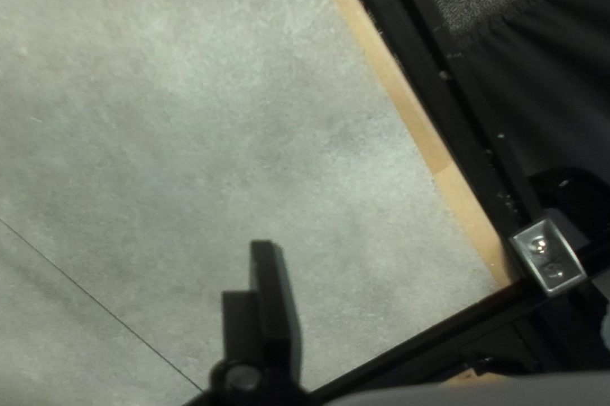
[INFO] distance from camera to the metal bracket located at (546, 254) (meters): 0.282
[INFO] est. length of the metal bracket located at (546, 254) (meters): 0.034
